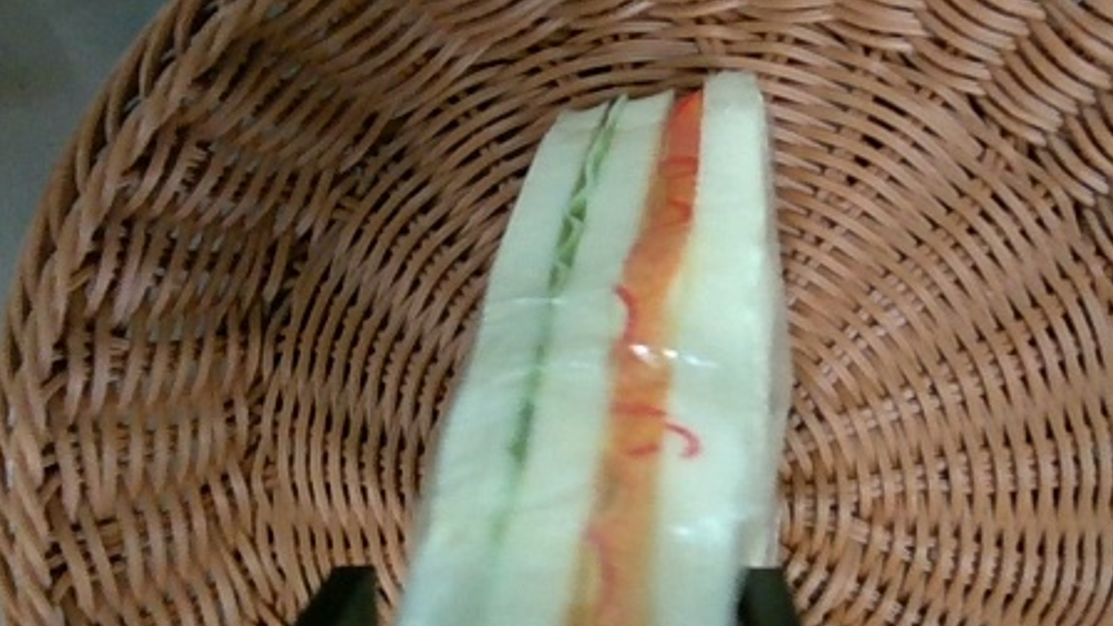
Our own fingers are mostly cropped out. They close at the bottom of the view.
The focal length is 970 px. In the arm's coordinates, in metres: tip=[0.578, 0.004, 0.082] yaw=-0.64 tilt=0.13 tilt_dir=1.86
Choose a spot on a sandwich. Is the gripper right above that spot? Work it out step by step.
Sandwich: pixel (629, 388)
Where the gripper would land: (563, 607)
Gap right in the image: about 0.011 m
Gap up in the image: about 0.038 m
Image right, in the arm's axes = (cos(yaw), sin(yaw)) = (cos(-0.64), sin(-0.64)) = (0.802, -0.597)
Image up, in the arm's axes = (-sin(yaw), cos(yaw)) = (0.597, 0.802)
Move = gap right * image right + gap up * image up = 0.011 * (0.802, -0.597) + 0.038 * (0.597, 0.802) = (0.032, 0.024) m
Target = tip + move = (0.578, 0.004) + (0.032, 0.024) = (0.610, 0.028) m
Length of the move = sqrt(0.032^2 + 0.024^2) = 0.040 m
Lined up (within 0.02 m)? 0.040 >= 0.02, so no
